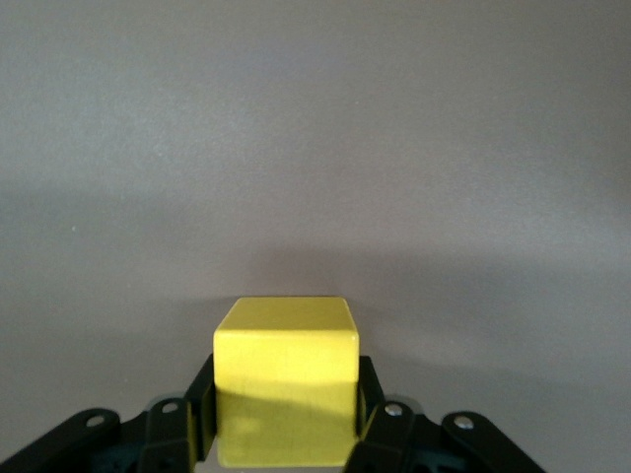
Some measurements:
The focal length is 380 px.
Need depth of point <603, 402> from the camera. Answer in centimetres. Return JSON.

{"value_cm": 18.1}

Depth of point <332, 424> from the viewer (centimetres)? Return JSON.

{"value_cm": 13.2}

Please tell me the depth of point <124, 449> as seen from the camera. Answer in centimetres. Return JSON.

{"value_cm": 10.2}

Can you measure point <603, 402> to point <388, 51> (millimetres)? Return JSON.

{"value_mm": 192}

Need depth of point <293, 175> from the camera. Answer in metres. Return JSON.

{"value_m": 0.166}

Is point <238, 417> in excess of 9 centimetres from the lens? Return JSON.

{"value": true}

